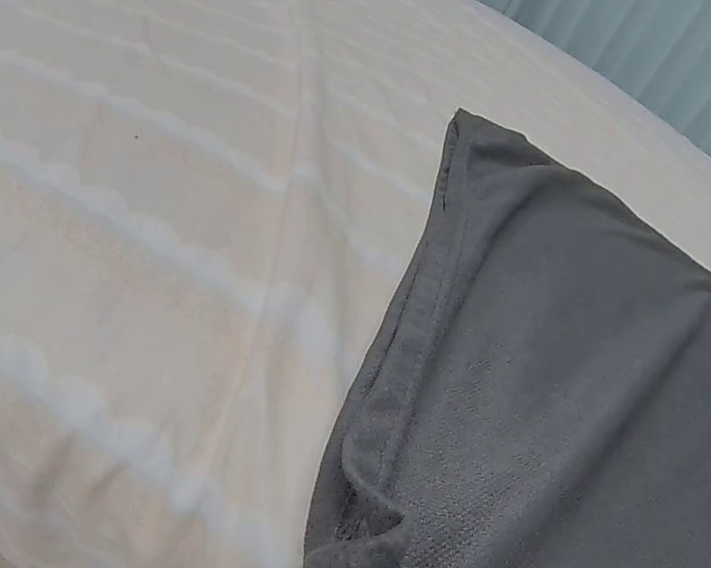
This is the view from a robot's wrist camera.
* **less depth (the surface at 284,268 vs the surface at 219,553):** The surface at 219,553
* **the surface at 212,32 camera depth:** 38 centimetres
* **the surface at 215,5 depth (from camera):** 43 centimetres
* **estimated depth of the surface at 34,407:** 14 centimetres
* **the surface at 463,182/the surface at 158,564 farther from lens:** The surface at 463,182
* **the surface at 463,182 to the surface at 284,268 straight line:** 15 centimetres
